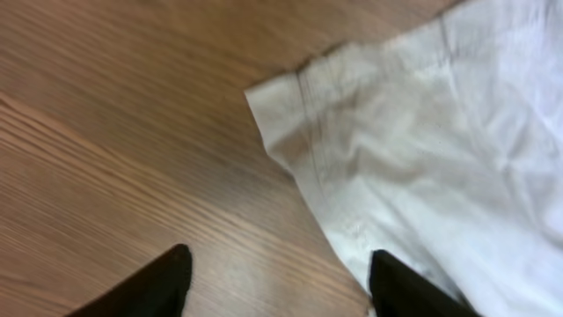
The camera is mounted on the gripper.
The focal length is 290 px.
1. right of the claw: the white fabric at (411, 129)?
yes
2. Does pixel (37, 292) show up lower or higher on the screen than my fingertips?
lower
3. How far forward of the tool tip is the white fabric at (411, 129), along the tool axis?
12.9 cm
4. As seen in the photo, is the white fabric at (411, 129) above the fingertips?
yes
